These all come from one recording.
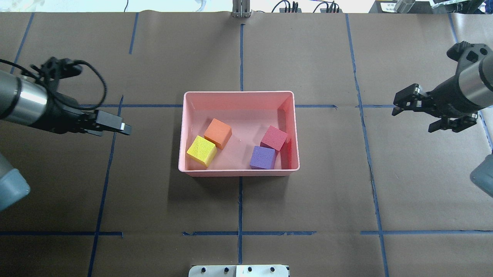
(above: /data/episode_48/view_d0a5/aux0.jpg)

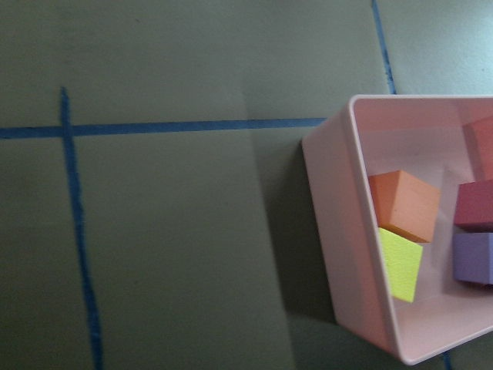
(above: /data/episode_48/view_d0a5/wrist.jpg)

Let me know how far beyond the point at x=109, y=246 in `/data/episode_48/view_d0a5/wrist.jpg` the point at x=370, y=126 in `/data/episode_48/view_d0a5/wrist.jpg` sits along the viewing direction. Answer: ~10.8 centimeters
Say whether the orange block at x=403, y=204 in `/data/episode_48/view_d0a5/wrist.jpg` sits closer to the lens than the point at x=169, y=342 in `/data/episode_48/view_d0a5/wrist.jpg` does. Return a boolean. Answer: false
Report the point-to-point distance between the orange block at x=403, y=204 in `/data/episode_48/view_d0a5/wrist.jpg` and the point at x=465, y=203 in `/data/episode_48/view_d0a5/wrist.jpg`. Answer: ~16.5 centimeters
